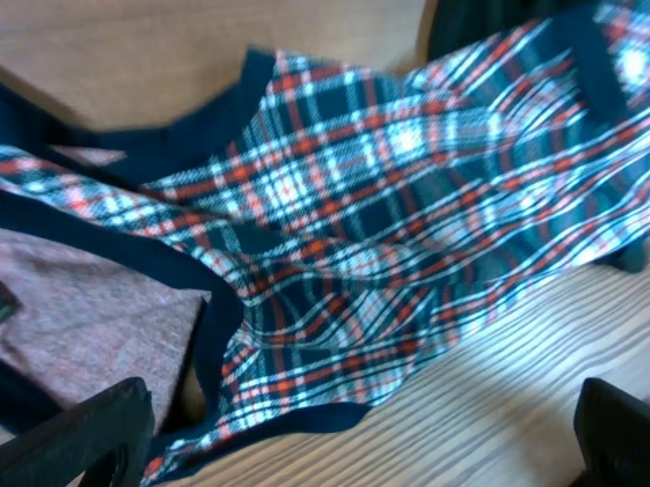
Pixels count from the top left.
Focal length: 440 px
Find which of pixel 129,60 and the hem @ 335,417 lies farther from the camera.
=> hem @ 335,417
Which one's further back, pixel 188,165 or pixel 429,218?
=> pixel 429,218
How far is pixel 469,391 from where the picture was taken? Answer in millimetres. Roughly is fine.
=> 347
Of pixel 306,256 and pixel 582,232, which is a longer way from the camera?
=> pixel 582,232
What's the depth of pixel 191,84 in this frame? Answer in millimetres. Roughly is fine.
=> 252
